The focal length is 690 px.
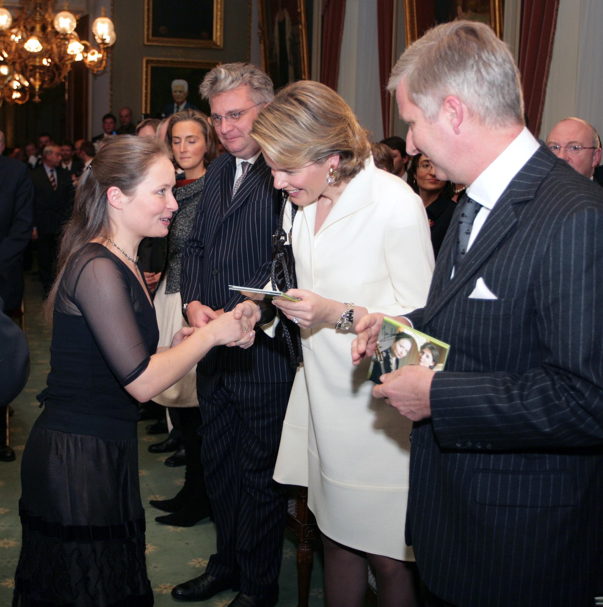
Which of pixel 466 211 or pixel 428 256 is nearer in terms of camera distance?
pixel 466 211

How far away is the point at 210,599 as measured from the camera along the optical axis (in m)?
3.03

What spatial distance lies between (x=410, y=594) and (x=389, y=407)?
622 millimetres

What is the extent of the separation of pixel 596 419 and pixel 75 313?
1437mm

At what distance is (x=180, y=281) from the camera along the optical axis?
3.30 meters

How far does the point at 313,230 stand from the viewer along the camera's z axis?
2.39 meters

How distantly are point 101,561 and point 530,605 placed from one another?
48.0 inches

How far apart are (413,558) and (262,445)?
0.84m

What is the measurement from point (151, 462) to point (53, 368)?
271 centimetres

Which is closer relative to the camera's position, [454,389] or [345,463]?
[454,389]

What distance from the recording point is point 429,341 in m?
1.55

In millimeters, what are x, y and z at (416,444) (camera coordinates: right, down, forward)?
(293, 360, 1753)

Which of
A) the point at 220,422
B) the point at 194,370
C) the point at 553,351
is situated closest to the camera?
the point at 553,351

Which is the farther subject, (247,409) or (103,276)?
(247,409)

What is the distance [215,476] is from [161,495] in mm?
1286

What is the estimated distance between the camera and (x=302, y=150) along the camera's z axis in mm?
2172

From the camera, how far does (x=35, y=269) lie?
13.3 metres

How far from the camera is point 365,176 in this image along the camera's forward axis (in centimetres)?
227

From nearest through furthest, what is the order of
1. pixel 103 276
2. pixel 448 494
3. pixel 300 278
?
pixel 448 494, pixel 103 276, pixel 300 278

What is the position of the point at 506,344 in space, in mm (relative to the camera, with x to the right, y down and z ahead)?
(451, 90, 1507)

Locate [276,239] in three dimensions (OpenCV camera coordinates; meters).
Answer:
(-0.09, -0.24, 2.56)

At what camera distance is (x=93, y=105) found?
14938 mm

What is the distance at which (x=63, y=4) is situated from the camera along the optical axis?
1508cm
